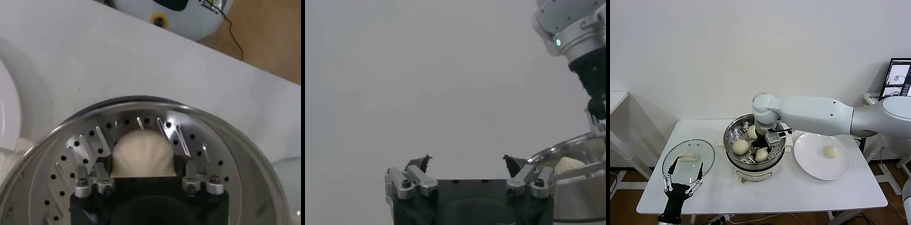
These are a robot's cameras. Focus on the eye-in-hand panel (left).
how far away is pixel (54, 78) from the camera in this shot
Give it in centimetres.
37.4 cm

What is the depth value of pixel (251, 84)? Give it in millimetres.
427 mm

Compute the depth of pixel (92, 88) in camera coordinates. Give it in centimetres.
38.7 cm

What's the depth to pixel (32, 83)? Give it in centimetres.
36.9 cm

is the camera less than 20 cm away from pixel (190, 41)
No

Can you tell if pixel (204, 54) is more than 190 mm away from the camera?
Yes

